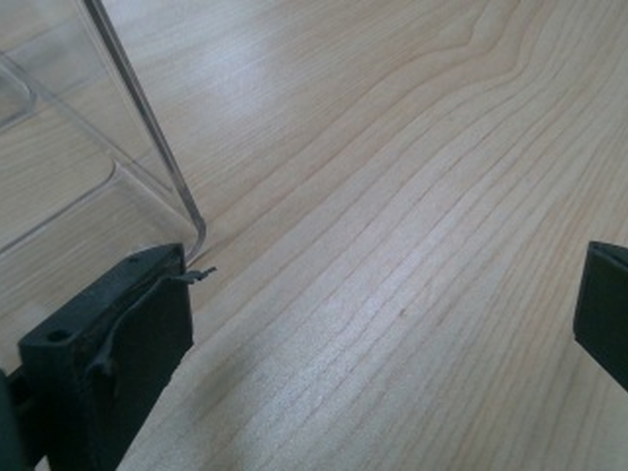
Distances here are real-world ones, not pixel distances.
The spot at 452,407 and the spot at 138,275 sit about 0.082m from each other.
The spot at 138,193 and the spot at 464,95 sit about 0.131m from each other.
The spot at 2,59 and the spot at 81,91 sit about 0.045m from each other.
